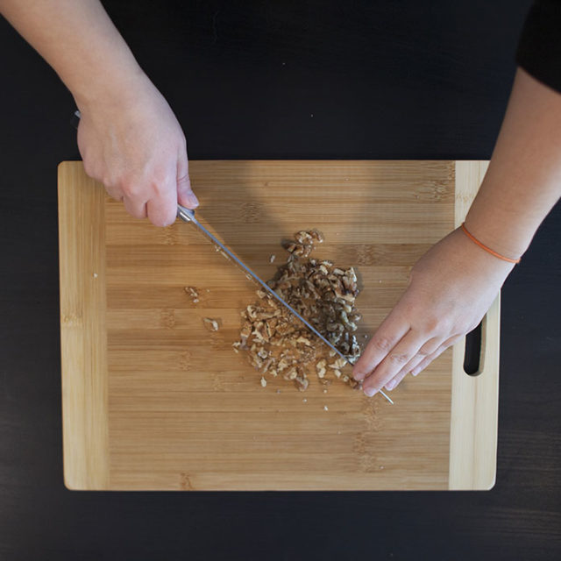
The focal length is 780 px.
(1) Hey, which is nearer the camera, the orange bracelet at 487,248 or the chopped walnut pile at 316,307?
Solution: The orange bracelet
(2) how long is the thing, the orange bracelet at 487,248
Measure in cm.
Solution: ~4.9 cm
(3) Determine the physical width of the chopped walnut pile at 316,307. Measure in cm.
Solution: ~9.7 cm
(4) What's the wooden cutting board at 209,388's width, in cm?
Solution: ~39.3 cm
